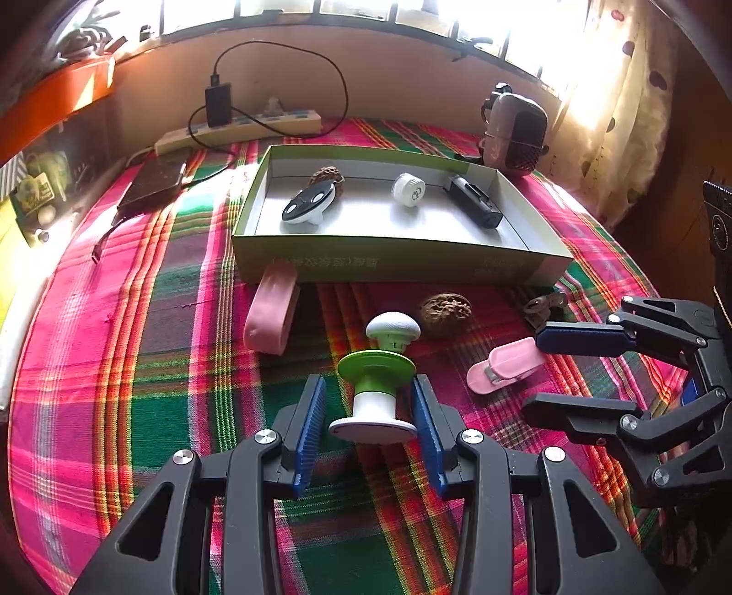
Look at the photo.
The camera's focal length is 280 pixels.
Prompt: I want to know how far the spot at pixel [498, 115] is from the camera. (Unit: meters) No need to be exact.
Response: about 0.29 meters

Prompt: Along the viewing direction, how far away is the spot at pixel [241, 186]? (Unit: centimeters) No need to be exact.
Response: about 23 centimeters

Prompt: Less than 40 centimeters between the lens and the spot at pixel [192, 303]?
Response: yes

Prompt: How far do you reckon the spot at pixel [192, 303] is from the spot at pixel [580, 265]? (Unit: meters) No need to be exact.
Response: about 0.35 meters

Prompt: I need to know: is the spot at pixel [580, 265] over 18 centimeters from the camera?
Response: yes

